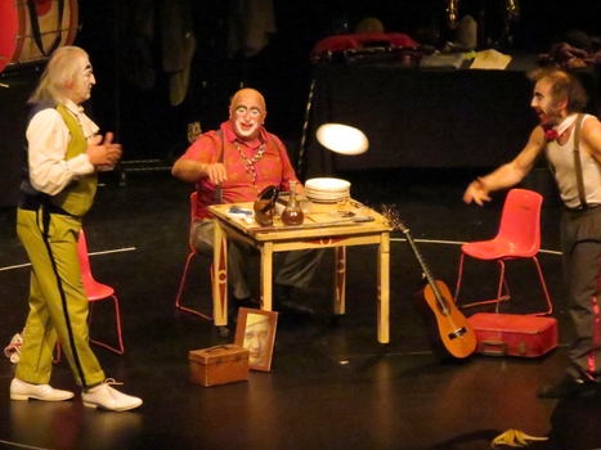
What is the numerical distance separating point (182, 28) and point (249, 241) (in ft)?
21.1

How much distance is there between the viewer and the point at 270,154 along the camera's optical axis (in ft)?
37.7

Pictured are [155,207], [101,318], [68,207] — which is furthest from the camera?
[155,207]

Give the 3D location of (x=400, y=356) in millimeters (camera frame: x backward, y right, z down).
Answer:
(-10591, 450, 591)

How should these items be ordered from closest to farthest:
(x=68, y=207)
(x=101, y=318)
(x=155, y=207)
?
1. (x=68, y=207)
2. (x=101, y=318)
3. (x=155, y=207)

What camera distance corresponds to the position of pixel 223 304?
11.2 metres

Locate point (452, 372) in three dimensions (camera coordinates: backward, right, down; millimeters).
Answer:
(-10251, 659, 640)

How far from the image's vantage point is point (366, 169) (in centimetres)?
1697

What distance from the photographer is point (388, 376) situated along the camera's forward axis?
33.4 ft

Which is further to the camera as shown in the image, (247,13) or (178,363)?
(247,13)

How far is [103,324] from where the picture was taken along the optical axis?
1134 centimetres

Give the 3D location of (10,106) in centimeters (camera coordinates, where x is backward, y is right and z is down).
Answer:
(-1519, -186, -76)

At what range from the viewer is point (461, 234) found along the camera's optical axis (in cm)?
1450

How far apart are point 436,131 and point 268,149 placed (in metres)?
5.05

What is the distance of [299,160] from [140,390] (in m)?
6.89

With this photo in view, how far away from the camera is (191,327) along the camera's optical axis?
446 inches

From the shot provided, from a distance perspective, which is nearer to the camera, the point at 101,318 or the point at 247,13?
the point at 101,318

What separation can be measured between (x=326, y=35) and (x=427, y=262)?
16.5 feet

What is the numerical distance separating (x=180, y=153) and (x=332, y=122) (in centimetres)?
211

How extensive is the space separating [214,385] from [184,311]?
6.14 ft

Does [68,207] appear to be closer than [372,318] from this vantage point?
Yes

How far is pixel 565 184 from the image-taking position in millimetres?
9807

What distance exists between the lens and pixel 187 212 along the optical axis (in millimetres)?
15547
